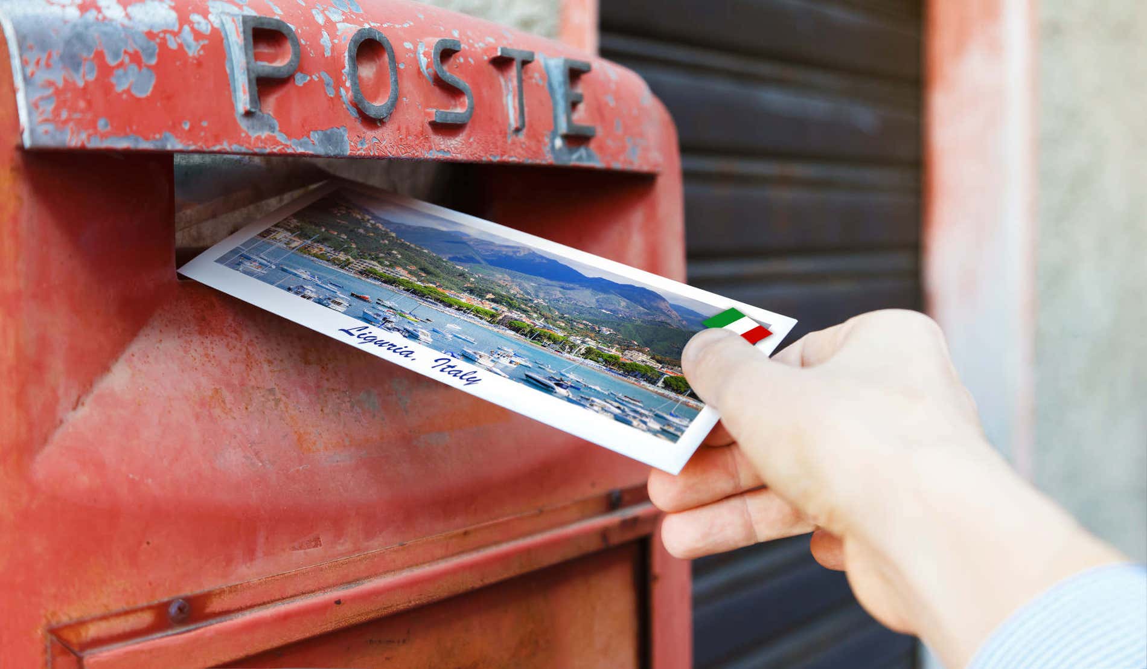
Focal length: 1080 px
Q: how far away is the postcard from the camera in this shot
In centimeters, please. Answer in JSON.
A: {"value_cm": 33.7}
